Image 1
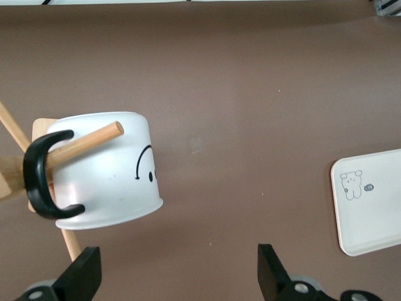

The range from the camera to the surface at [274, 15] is 57.8 cm.
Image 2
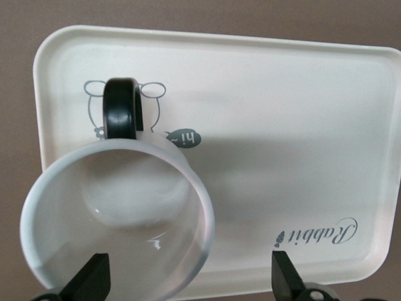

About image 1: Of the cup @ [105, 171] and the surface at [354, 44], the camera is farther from the surface at [354, 44].
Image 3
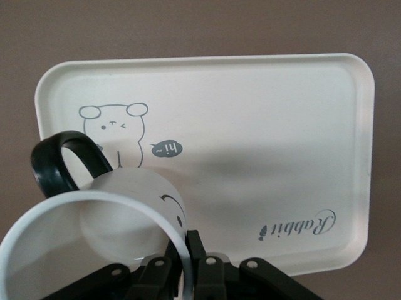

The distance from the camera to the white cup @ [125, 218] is 19.9 cm.
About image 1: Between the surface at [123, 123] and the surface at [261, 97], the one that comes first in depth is the surface at [123, 123].
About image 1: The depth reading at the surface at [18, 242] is 45.0 cm.
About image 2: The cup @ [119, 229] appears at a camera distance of 22.2 cm.
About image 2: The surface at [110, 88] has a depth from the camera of 14.8 cm.
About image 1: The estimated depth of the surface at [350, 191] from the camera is 60.8 cm.
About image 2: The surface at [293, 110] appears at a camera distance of 23.2 cm.
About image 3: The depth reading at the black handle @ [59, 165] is 11.9 cm.
